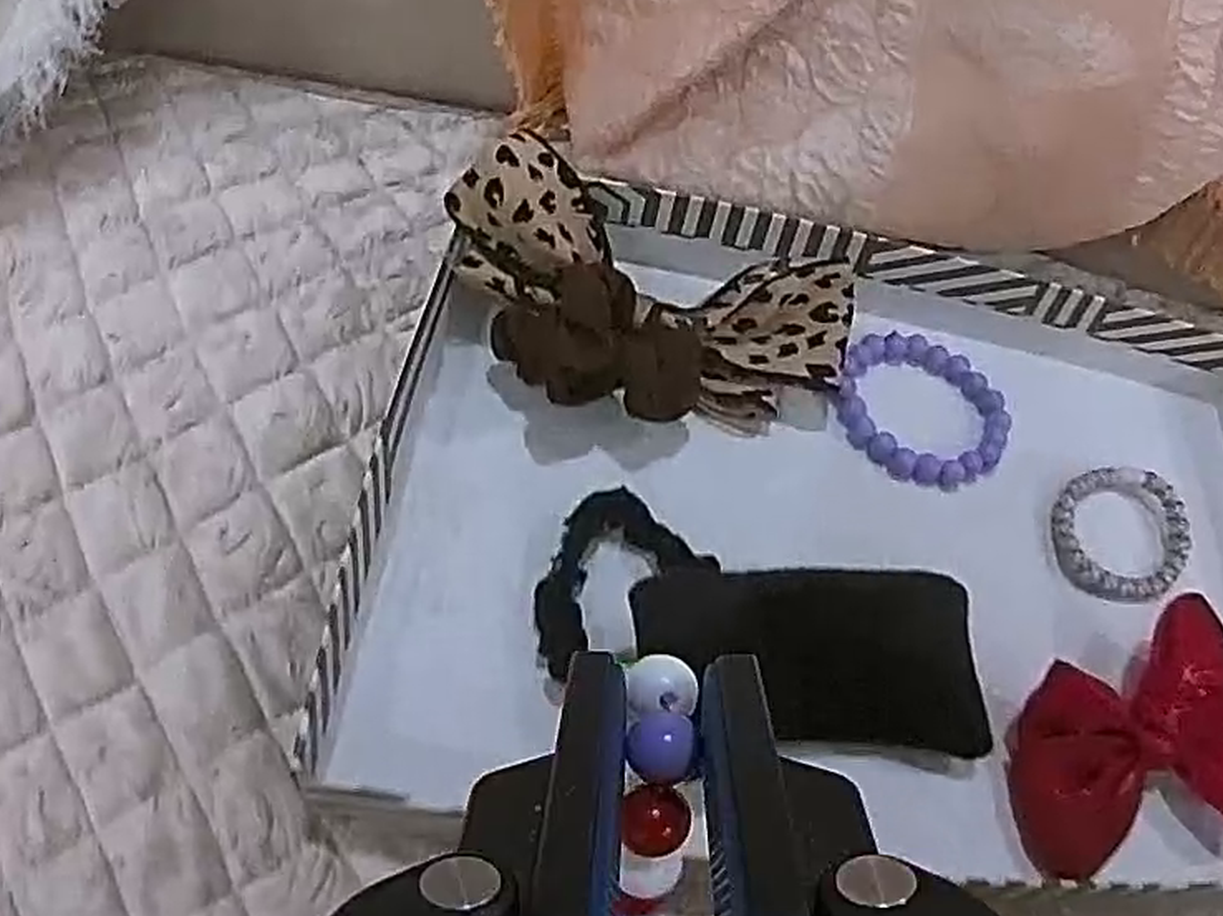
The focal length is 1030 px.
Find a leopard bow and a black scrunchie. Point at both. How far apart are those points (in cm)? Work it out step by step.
Leopard bow: at (637, 318), depth ≈ 33.4 cm
Black scrunchie: at (567, 572), depth ≈ 29.2 cm
Gap across the image ≈ 8.0 cm
Depth gap = 33.4 - 29.2 = 4.2 cm
Straight-line distance = √(gap across the image² + depth gap²) = √(8.0² + 4.2²) = 9.0 cm
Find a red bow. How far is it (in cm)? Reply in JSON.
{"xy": [1159, 741], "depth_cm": 28.0}
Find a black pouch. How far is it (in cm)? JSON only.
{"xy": [819, 674], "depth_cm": 26.2}
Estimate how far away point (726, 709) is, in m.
0.108
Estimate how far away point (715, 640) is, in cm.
25.4
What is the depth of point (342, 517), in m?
0.306
